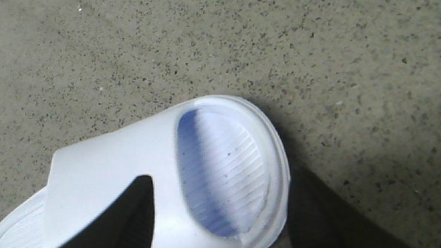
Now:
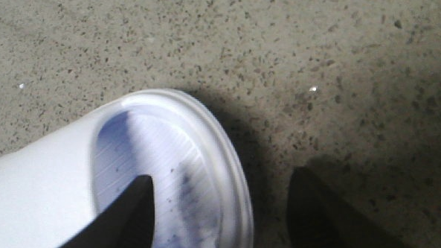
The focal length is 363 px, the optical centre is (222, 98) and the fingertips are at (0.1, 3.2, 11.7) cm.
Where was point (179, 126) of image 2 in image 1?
[238, 121]
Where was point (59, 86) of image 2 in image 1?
[135, 90]
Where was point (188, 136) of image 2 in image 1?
[245, 128]
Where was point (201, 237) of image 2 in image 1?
[250, 200]
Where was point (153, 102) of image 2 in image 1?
[219, 103]
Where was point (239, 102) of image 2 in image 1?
[282, 109]
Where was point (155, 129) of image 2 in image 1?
[218, 123]
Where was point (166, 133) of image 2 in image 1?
[227, 126]
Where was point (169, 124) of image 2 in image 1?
[230, 120]
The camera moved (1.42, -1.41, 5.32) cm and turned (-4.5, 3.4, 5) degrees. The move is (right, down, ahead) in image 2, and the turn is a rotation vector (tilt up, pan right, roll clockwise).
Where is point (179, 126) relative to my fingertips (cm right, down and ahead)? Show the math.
In image 1: (238, 121)
Lens distortion: small
With the camera's turn undone = (238, 121) rotated by (4.5, -3.4, -5) degrees = (217, 92)
Disparity in x = 217 − 179 = 38 px
Pixels from centre = 217 − 222 = -5 px
Depth = (focal length × move right − pixels from centre × move ahead) ÷ disparity = (363 × 1.42 − (-5) × 5.32) ÷ 38 = (515.46 − (-26.6)) ÷ 38 = 542.06 ÷ 38 = 14.3 cm
Right of the camera = (x − centre x) × depth ÷ focal length = (179 − 222) × 14.3 ÷ 363 = -1.7 cm
Down from the camera = (y − centre y) × depth ÷ focal length = (126 − 98) × 14.3 ÷ 363 = 1.1 cm
Offset = (right, down, depth) − fingertips = (-1.7, 1.1, 14.3) − (0.1, 3.2, 11.7) = (-1.8, -2.1, 2.6) cm
Would closing now pinch that exact spot? no
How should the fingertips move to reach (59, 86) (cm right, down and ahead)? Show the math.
In image 1: (135, 90)
Lens distortion: small
With the camera's turn undone = (135, 90) rotated by (4.5, -3.4, -5) degrees = (110, 70)
Disparity in x = 110 − 59 = 51 px
Pixels from centre = 110 − 222 = -112 px
Depth = (focal length × move right − pixels from centre × move ahead) ÷ disparity = (363 × 1.42 − (-112) × 5.32) ÷ 51 = (515.46 − (-595.84)) ÷ 51 = 1111.3 ÷ 51 = 21.8 cm
Right of the camera = (x − centre x) × depth ÷ focal length = (59 − 222) × 21.8 ÷ 363 = -9.8 cm
Down from the camera = (y − centre y) × depth ÷ focal length = (86 − 98) × 21.8 ÷ 363 = -0.7 cm
Offset = (right, down, depth) − fingertips = (-9.8, -0.7, 21.8) − (0.1, 3.2, 11.7) = (-9.9, -3.9, 10.1) cm
Would closing now pinch that exact spot? no
